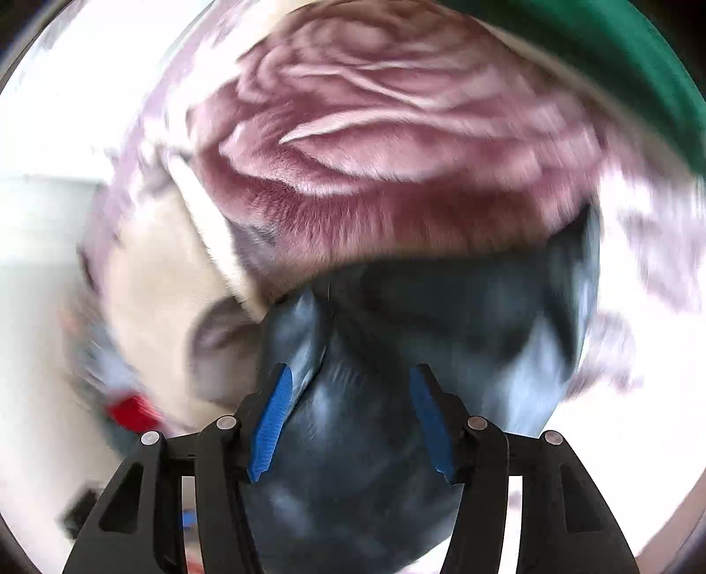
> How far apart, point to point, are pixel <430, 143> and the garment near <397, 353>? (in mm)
~145 mm.
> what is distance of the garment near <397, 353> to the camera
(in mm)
~147 mm.
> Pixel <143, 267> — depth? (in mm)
~328 mm.
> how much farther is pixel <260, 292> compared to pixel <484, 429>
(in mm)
~156 mm.
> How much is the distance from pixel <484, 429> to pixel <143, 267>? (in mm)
~461 mm.
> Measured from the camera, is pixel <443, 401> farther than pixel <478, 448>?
Yes.
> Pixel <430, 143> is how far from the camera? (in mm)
~165 mm.
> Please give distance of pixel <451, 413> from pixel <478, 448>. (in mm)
~19 mm.
